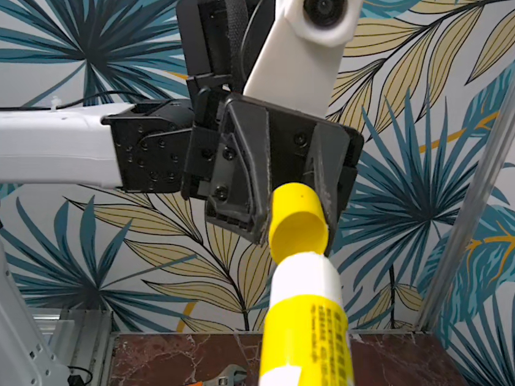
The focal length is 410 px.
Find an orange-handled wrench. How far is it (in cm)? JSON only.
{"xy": [230, 377], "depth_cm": 74.5}
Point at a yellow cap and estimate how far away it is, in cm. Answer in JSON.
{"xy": [299, 234], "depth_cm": 16.1}
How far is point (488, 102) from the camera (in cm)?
81.8
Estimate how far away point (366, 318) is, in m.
1.011
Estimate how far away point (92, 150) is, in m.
0.312
